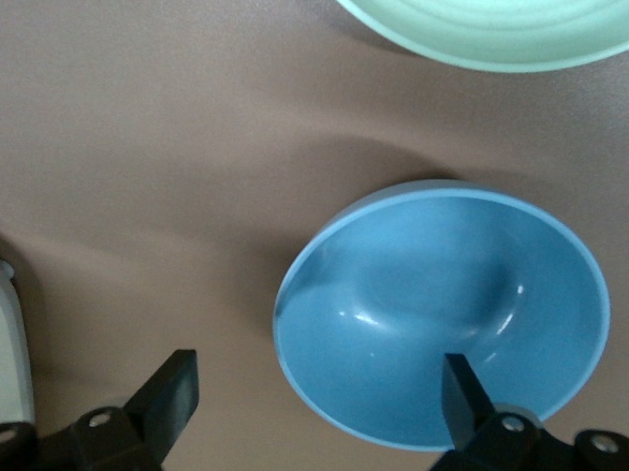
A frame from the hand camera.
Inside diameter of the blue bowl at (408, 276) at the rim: 12.8 cm
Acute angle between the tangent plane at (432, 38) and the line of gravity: 31 deg
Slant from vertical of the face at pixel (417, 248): 87 deg
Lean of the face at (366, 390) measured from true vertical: 24 deg
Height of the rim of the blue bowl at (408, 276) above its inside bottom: 5.2 cm
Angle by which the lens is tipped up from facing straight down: 28 deg
